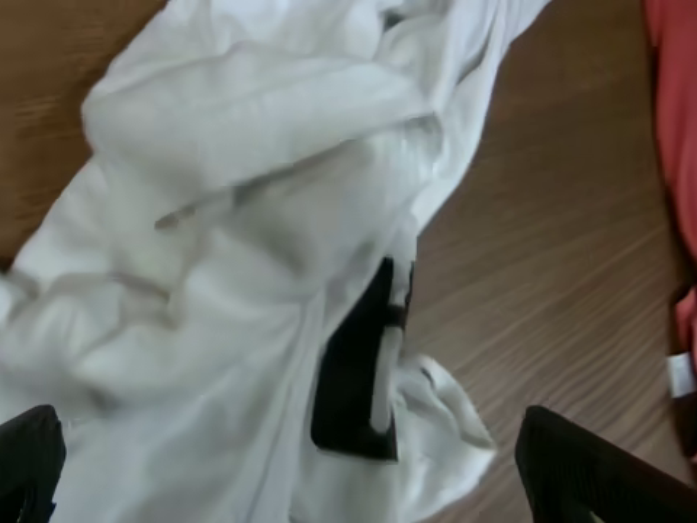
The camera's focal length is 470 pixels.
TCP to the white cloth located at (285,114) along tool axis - 7.2 cm
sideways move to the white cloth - left: 0.2 cm
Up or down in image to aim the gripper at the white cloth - up
